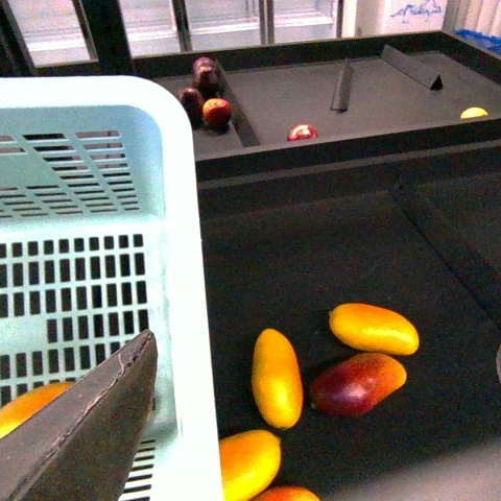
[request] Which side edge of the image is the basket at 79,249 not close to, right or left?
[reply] right
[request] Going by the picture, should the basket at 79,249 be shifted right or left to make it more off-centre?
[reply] left
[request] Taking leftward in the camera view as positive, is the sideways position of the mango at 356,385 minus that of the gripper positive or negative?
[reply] negative
